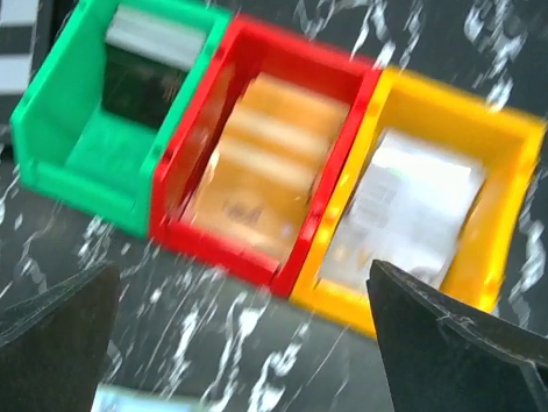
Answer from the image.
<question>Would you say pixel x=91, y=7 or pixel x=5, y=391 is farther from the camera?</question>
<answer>Pixel x=91, y=7</answer>
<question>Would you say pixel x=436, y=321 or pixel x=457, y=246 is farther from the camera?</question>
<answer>Pixel x=457, y=246</answer>
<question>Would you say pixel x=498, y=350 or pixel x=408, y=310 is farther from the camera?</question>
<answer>Pixel x=408, y=310</answer>
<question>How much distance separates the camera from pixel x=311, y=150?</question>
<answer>386mm</answer>
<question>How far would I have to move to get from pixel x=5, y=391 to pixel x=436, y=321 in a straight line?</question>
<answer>86mm</answer>
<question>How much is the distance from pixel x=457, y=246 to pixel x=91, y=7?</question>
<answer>347mm</answer>
